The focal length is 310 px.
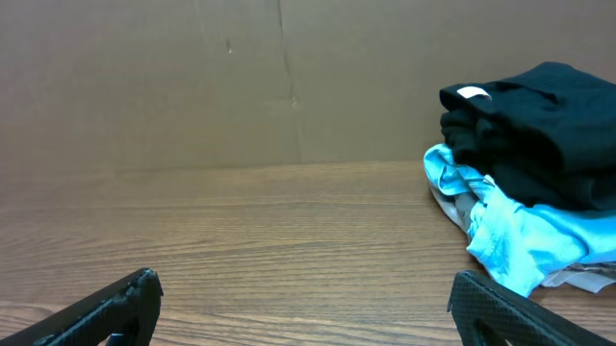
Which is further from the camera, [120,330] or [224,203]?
[224,203]

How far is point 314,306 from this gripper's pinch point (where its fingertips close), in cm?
24.7

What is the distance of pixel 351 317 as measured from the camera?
0.987 ft

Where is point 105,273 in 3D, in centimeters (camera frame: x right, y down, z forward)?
(-25.6, 13.1, 39.7)

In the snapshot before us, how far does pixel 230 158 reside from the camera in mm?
663

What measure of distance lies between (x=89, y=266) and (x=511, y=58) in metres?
0.708

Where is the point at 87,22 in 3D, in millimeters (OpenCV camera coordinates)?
(-395, -271, 560)

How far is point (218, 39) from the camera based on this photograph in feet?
1.805

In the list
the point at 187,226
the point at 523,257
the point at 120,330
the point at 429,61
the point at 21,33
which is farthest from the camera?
the point at 21,33

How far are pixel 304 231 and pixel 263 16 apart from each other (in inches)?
14.26

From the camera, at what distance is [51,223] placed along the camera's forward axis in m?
0.533

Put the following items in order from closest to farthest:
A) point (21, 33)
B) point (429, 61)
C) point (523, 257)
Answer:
point (523, 257) → point (429, 61) → point (21, 33)

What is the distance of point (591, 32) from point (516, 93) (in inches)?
9.71

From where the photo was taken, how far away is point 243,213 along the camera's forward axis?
497 millimetres

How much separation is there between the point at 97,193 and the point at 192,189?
8.13 inches

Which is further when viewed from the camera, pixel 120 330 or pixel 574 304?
pixel 574 304

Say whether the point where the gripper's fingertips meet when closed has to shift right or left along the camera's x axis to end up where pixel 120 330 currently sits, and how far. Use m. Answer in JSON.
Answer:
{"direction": "left", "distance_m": 0.046}

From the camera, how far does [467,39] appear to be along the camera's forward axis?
505 millimetres

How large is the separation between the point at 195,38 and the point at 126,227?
1.125 ft

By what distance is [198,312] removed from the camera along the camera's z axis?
325 mm

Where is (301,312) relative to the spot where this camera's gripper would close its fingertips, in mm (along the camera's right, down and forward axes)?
(-3, 107, 218)

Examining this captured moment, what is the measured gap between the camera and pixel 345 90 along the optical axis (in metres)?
0.568

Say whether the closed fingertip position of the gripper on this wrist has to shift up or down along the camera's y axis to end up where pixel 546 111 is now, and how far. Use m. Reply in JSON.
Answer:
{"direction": "up", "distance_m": 0.095}

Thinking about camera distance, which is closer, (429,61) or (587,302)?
(587,302)

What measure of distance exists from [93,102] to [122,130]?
0.076 m

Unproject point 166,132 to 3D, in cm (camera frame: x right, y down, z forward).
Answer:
(-29.2, -8.3, 65.3)

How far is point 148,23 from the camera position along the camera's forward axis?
0.550 meters
